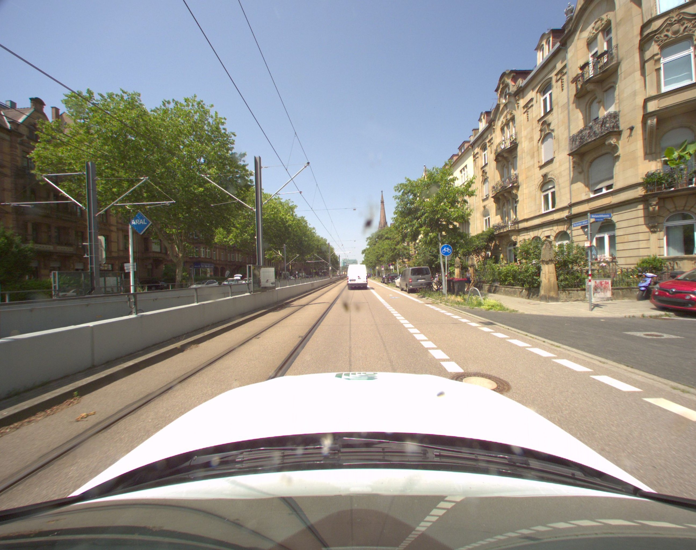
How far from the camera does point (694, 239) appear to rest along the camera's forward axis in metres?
11.9

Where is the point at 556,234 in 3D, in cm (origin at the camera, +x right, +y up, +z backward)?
(1448, 273, -1852)

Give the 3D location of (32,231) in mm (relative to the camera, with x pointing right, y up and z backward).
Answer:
(-30780, 4016, -25055)

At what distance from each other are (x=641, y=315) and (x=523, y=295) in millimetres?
4920

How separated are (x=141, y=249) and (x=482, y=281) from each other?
4606 cm

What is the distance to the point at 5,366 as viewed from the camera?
3172 mm

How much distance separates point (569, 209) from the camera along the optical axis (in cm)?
1730

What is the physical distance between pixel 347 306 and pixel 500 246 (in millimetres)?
19811

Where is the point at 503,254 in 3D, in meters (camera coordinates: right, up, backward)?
(14.41, 1.77, -25.00)

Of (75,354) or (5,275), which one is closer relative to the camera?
(75,354)

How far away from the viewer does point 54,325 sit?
34.5 feet

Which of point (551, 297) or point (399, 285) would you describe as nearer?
point (551, 297)

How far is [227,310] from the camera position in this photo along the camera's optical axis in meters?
8.62

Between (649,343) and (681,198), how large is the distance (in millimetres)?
12176

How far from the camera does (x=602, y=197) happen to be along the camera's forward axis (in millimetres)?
14881

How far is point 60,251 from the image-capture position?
27.4 metres

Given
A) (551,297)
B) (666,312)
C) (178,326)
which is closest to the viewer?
(178,326)

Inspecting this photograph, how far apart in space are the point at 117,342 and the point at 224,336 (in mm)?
2503

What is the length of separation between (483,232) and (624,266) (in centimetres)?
1190

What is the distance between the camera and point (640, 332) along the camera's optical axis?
6.44 meters

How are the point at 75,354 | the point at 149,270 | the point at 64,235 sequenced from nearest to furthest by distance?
the point at 75,354 → the point at 64,235 → the point at 149,270

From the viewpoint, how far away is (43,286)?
21.8 meters

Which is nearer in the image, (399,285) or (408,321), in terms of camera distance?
(408,321)
